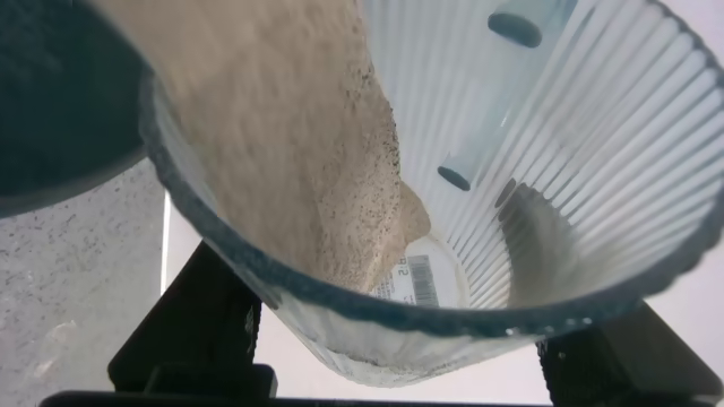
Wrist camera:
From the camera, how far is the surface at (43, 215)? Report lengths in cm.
about 19.9 cm
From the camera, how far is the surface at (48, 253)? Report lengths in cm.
about 22.0 cm
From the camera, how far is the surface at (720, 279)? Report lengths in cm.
about 32.9 cm
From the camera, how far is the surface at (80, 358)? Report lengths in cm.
about 33.8 cm
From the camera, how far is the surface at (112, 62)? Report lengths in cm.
about 9.7 cm
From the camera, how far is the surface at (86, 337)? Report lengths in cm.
about 32.5 cm
